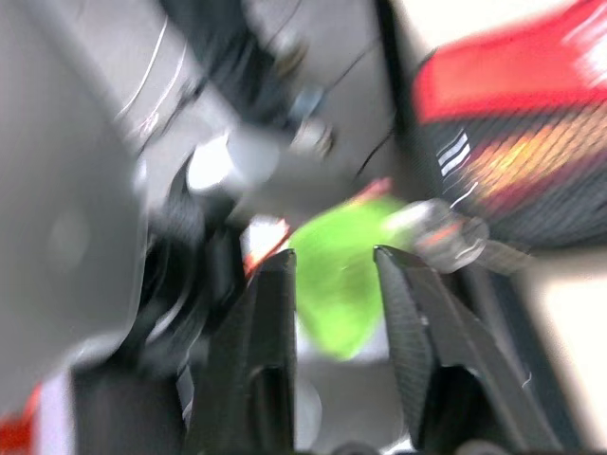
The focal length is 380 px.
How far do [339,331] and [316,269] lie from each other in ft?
0.07

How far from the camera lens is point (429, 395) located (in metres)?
0.06

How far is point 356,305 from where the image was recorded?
113 mm

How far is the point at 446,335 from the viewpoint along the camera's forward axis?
65 millimetres

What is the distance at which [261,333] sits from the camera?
6.7 centimetres

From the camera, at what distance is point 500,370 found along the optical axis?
60 millimetres

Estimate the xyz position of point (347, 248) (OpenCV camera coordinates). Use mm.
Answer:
(14, 6, 111)

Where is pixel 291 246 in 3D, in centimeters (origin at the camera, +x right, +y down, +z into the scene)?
(-0.2, 0.6, 11.5)

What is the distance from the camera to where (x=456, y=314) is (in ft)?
0.23

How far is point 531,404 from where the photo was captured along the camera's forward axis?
0.188 feet

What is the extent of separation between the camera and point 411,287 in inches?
2.98

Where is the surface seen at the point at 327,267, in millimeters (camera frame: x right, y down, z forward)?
(9, 12, 112)

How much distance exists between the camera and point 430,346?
0.210 feet
